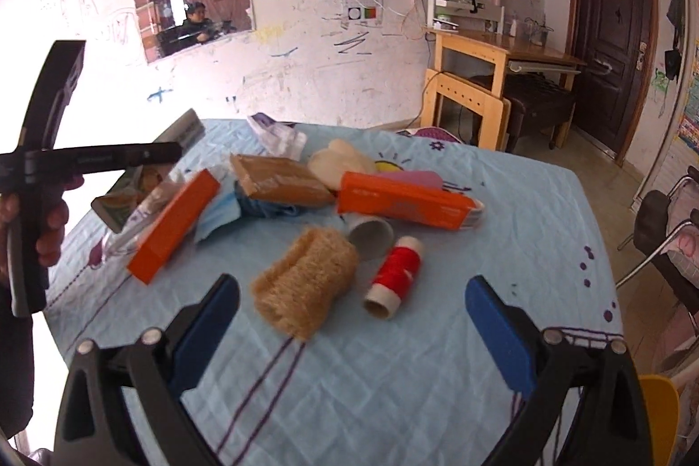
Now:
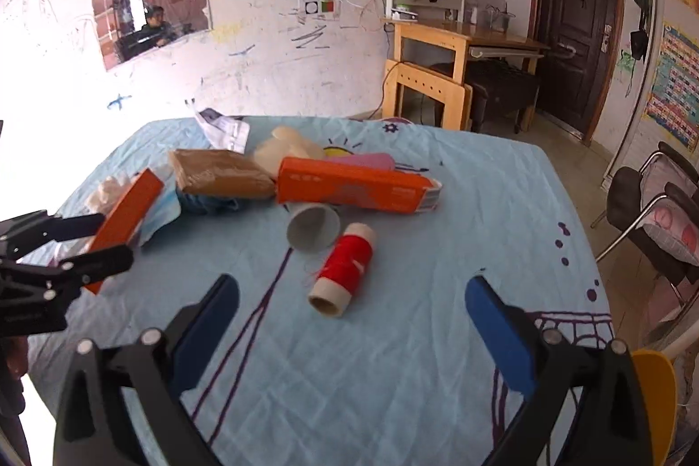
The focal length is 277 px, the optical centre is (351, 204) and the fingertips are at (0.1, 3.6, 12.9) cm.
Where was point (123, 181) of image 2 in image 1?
[177, 178]
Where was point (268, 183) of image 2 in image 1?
[325, 193]
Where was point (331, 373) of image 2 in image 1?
[377, 369]
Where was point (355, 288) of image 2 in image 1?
[404, 295]
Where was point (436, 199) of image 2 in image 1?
[478, 219]
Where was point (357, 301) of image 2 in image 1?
[405, 307]
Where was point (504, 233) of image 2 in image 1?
[535, 253]
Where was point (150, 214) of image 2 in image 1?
[207, 212]
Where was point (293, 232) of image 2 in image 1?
[351, 241]
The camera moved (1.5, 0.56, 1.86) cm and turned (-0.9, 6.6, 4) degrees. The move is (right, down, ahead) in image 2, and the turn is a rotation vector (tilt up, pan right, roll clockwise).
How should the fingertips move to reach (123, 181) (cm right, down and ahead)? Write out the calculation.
In image 1: (177, 178)
Lens distortion: too large to triangulate
Depth by eye ≈ 19.8 cm
Right of the camera ≈ -21.9 cm
Down from the camera ≈ -2.3 cm
From the fingertips = (right, down, depth) - fingertips = (-21.9, -2.3, 19.8) - (0.1, 3.6, 12.9) = (-22.0, -5.9, 6.9) cm
Would closing now pinch that exact spot? no
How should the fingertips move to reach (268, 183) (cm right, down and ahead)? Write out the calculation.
In image 1: (325, 193)
Lens distortion: too large to triangulate
Depth by eye ≈ 20.3 cm
Right of the camera ≈ -6.3 cm
Down from the camera ≈ -1.6 cm
From the fingertips = (right, down, depth) - fingertips = (-6.3, -1.6, 20.3) - (0.1, 3.6, 12.9) = (-6.4, -5.2, 7.4) cm
Would closing now pinch that exact spot? no
